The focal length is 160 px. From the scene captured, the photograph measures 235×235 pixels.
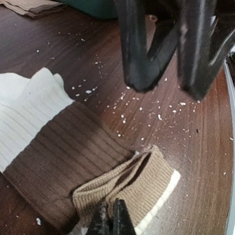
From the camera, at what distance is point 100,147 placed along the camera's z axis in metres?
0.121

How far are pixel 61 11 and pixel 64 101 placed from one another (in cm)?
23.4

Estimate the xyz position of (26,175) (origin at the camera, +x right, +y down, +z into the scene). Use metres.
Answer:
(-0.062, 0.039, 0.095)

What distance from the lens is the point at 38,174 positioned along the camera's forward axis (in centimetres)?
9.8

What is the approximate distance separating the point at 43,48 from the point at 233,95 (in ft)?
1.039

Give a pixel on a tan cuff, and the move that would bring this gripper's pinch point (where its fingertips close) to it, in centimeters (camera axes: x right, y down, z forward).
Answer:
(144, 180), offset (2.2, -1.3, 1.2)

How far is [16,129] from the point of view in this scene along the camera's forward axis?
11.1cm

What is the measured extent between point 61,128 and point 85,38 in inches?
6.11

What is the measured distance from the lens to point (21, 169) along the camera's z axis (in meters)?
0.096

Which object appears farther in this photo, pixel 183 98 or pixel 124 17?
pixel 183 98

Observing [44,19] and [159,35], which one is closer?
[159,35]

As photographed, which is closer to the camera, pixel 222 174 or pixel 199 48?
pixel 199 48

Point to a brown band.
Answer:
[61, 157]

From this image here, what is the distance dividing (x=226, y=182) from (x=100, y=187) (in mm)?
138

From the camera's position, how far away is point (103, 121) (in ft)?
0.468

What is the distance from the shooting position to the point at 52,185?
0.315ft

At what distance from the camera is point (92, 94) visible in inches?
6.18

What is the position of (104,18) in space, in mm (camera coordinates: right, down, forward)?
(-23, -180, 262)

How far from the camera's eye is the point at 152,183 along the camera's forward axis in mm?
105
